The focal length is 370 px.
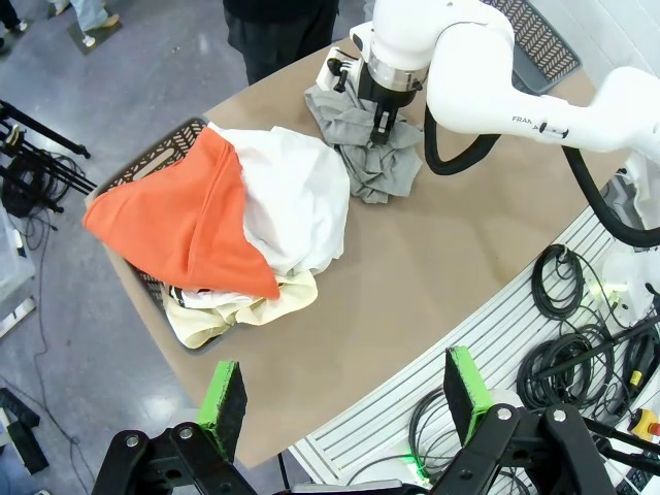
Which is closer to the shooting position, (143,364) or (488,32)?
(488,32)

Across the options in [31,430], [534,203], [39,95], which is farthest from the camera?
[39,95]

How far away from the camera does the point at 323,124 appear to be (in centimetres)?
66.4

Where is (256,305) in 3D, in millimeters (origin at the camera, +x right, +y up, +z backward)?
(-94, -75, -478)

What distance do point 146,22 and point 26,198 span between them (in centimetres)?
116.3

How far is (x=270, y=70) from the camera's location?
1081 millimetres

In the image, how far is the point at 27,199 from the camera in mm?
1438

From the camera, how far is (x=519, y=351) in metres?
0.775

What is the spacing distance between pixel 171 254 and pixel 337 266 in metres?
0.290

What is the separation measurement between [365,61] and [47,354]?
5.902 ft

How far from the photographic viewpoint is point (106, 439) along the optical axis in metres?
1.321

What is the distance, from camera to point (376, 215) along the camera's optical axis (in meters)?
0.653

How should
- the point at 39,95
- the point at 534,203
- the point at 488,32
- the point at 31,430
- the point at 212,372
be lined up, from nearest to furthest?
the point at 488,32
the point at 212,372
the point at 534,203
the point at 31,430
the point at 39,95

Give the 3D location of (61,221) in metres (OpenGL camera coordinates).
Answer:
(-1.271, 0.128, -1.456)

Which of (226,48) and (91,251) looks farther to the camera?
(226,48)

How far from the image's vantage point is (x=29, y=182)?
145.5 cm

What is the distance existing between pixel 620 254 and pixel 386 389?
73.0 cm

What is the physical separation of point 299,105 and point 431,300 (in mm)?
436

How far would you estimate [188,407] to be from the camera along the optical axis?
4.543 feet

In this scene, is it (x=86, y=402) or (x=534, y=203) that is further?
(x=86, y=402)

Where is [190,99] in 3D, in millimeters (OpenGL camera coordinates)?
(-652, 701, -1587)

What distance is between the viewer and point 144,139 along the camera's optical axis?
1543 millimetres

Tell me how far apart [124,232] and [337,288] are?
35.2cm
